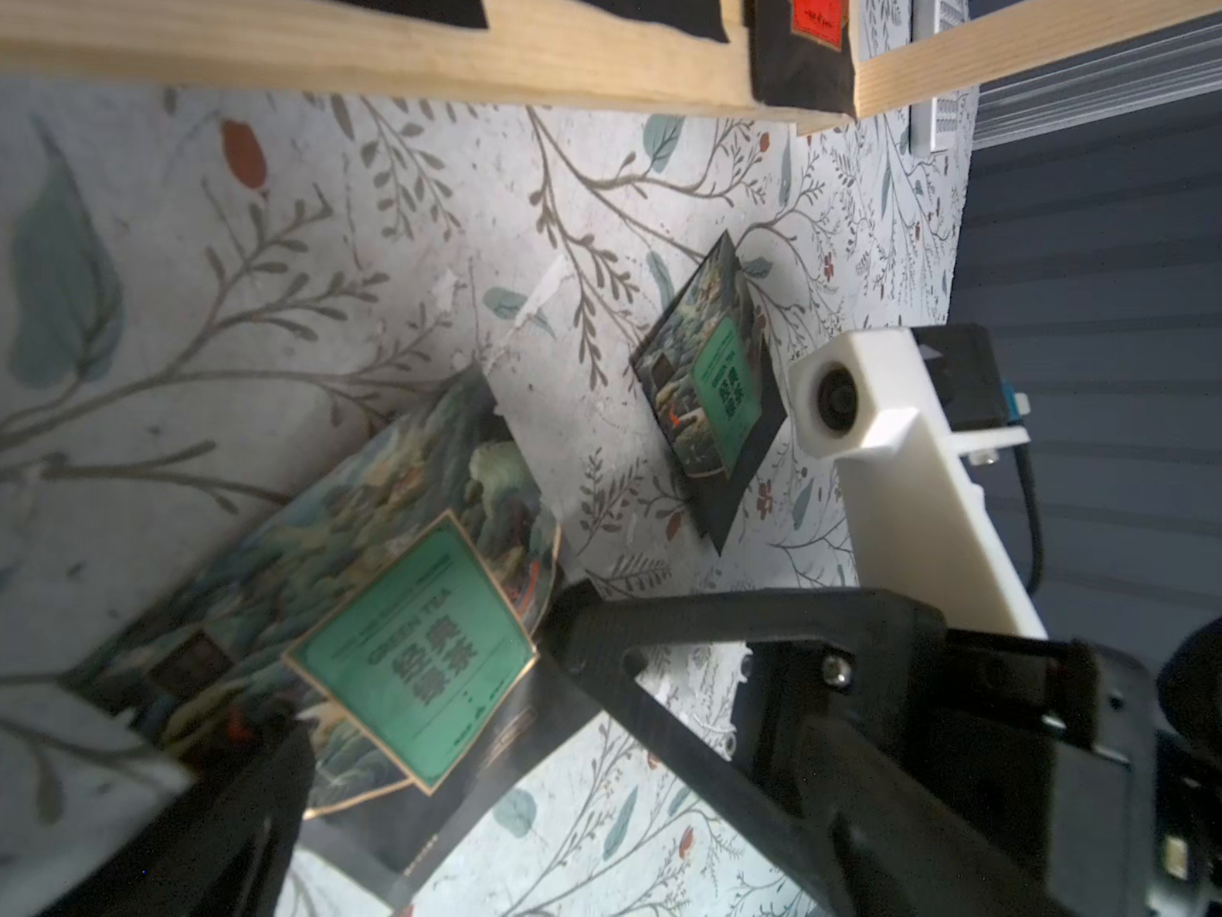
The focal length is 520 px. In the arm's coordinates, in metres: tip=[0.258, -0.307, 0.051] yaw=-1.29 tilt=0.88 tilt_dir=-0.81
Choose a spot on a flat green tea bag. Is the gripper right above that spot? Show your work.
Flat green tea bag: at (709, 392)
Spot straight below the gripper: (449, 684)
Offset right in the image ≈ 0.112 m
Offset up in the image ≈ 0.060 m
Image right, in the arm's axes = (cos(yaw), sin(yaw)) = (cos(-1.29), sin(-1.29)) = (0.277, -0.961)
Image up, in the arm's axes = (-sin(yaw), cos(yaw)) = (0.961, 0.277)
Move = offset right × image right + offset up × image up = 0.112 × (0.277, -0.961) + 0.060 × (0.961, 0.277) = (0.089, -0.091) m
Goal = tip + move = (0.258, -0.307) + (0.089, -0.091) = (0.347, -0.398) m
Distance to move = √(0.089² + (-0.091)²) = 0.127 m
Lined up (within 0.02 m)? 0.127 ≥ 0.02, so no
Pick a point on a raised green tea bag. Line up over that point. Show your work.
Raised green tea bag: at (399, 655)
Spot straight below the gripper: (449, 684)
Offset right in the image ≈ -0.012 m
Offset up in the image ≈ 0.011 m
Image right, in the arm's axes = (cos(yaw), sin(yaw)) = (cos(-1.29), sin(-1.29)) = (0.277, -0.961)
Image up, in the arm's axes = (-sin(yaw), cos(yaw)) = (0.961, 0.277)
Move = offset right × image right + offset up × image up = -0.012 × (0.277, -0.961) + 0.011 × (0.961, 0.277) = (0.007, 0.015) m
Goal = tip + move = (0.258, -0.307) + (0.007, 0.015) = (0.265, -0.292) m
Distance to move = √(0.007² + 0.015²) = 0.017 m
Lined up before the move (within 0.02 m)? 0.017 < 0.02, so yes
